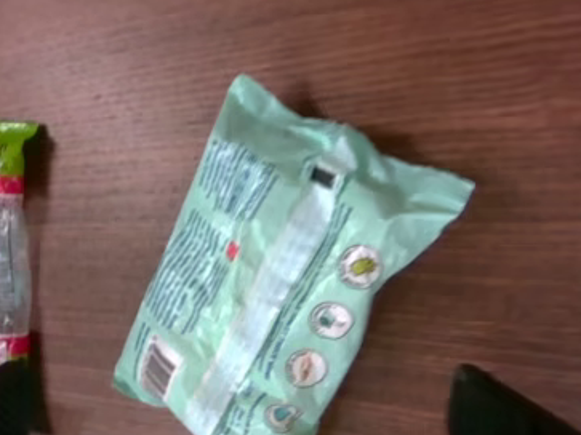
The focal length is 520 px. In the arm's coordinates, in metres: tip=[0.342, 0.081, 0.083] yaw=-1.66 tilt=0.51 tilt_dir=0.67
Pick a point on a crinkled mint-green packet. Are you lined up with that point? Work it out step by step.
Crinkled mint-green packet: at (314, 215)
Where the gripper would land: (317, 303)
Gap right in the image ~ -0.001 m
Gap up in the image ~ 0.027 m
Image right, in the arm's axes = (cos(yaw), sin(yaw)) = (cos(-1.66), sin(-1.66)) = (-0.089, -0.996)
Image up, in the arm's axes = (-sin(yaw), cos(yaw)) = (0.996, -0.089)
Move = gap right * image right + gap up * image up = -0.001 * (-0.089, -0.996) + 0.027 * (0.996, -0.089) = (0.027, -0.001) m
Target = tip + move = (0.342, 0.081) + (0.027, -0.001) = (0.369, 0.080) m
Length of the move = sqrt(0.027**2 + (-0.001)**2) = 0.027 m
Lined up (within 0.02 m)? 0.027 >= 0.02, so no
